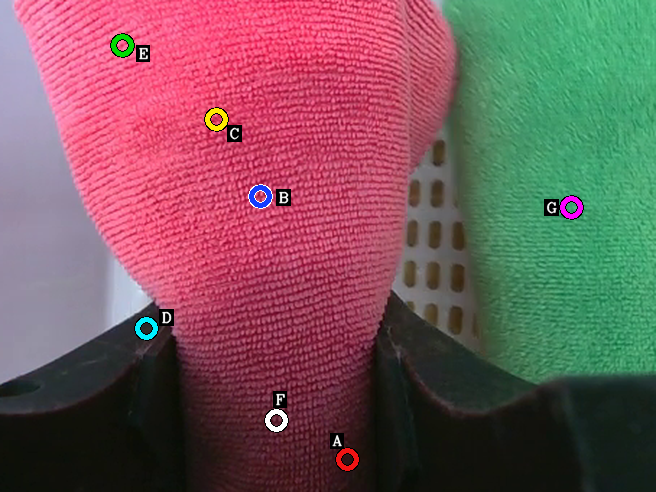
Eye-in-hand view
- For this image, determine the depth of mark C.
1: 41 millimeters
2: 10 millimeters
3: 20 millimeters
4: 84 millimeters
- 4: 84 millimeters
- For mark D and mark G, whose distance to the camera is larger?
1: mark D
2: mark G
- 2: mark G
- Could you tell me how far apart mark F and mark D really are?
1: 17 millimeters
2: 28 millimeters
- 2: 28 millimeters
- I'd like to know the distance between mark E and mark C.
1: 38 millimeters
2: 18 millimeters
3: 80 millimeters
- 2: 18 millimeters
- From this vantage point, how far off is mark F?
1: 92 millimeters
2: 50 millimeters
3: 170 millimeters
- 1: 92 millimeters
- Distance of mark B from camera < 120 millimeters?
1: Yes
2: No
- 1: Yes
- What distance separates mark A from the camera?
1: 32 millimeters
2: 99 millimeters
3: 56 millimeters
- 2: 99 millimeters
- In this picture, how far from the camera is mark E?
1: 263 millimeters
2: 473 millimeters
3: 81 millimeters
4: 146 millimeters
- 3: 81 millimeters
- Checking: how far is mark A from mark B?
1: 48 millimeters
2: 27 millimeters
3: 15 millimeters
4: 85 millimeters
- 1: 48 millimeters
